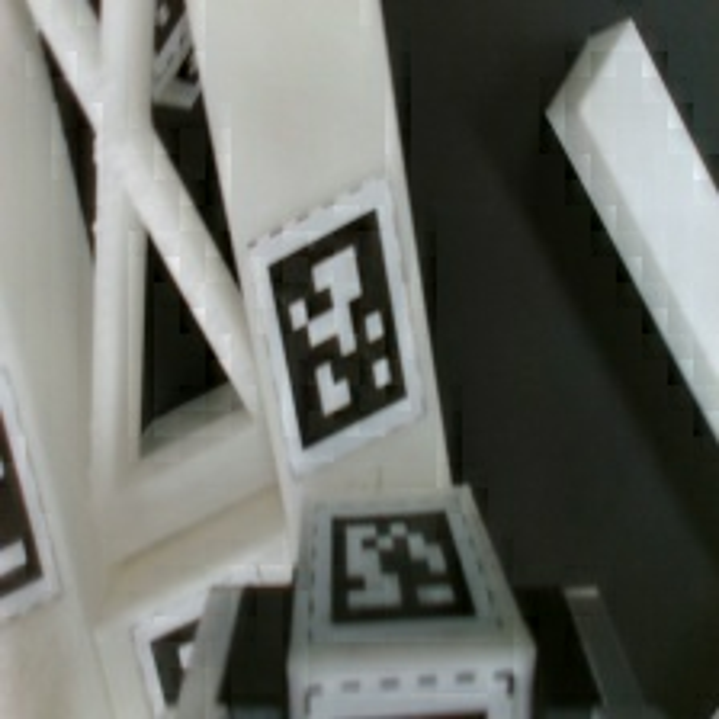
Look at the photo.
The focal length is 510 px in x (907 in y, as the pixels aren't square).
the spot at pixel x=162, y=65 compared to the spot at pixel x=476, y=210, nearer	the spot at pixel x=162, y=65
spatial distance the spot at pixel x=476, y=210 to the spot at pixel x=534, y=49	3.6 cm
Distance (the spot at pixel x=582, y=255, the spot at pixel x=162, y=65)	14.6 cm
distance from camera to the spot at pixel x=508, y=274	18.6 cm
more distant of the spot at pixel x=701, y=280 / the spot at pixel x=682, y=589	the spot at pixel x=682, y=589
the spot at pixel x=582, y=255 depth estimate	18.4 cm
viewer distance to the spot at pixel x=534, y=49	17.6 cm
